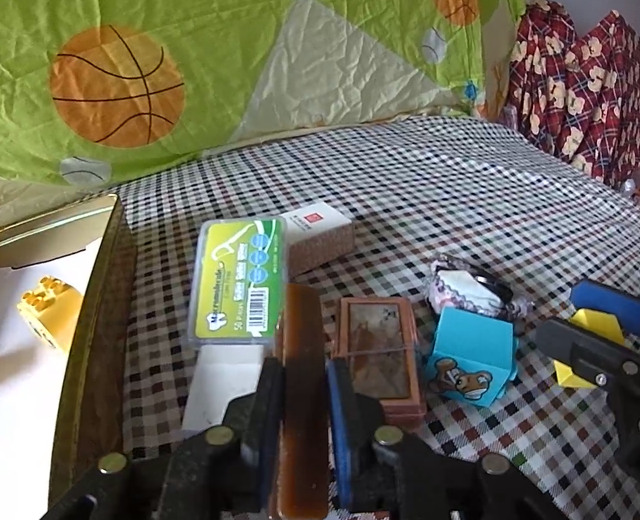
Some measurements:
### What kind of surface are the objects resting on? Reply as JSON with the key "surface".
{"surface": "checked cloth"}

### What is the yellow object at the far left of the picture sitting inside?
An open box

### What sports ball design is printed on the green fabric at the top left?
An orange basketball

### What's the depth to the point located at (486, 210), in centimeters? Format: JSON
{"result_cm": 30.5}

### What is the distance between the camera and point (536, 170), in centimeters? Format: JSON
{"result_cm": 40.2}

### What's the z-distance of the point located at (223, 382) from the camera, in centimeters? Format: JSON
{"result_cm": 14.4}

### I need to know which of the small carton located at (320, 239) and the point located at (301, 376) is farther from the camera. Format: JSON
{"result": "small carton"}

